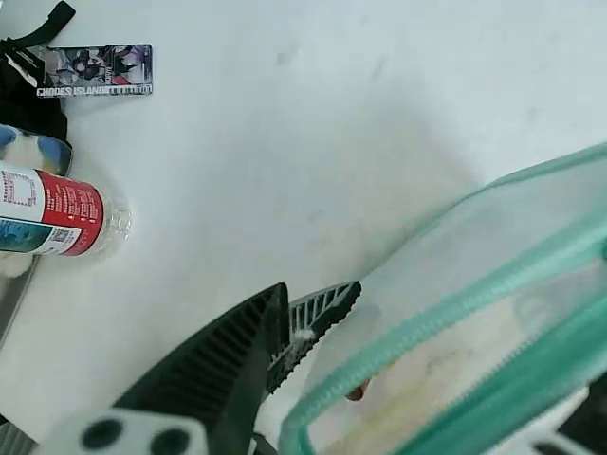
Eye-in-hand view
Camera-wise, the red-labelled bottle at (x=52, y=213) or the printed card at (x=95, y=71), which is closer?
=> the red-labelled bottle
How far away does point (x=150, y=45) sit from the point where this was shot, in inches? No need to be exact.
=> 16 inches
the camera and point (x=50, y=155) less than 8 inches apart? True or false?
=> false
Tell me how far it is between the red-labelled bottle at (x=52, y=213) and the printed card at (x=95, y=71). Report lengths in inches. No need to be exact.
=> 6 inches
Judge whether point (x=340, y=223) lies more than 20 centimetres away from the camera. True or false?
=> true
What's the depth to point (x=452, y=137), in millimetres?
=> 301 millimetres
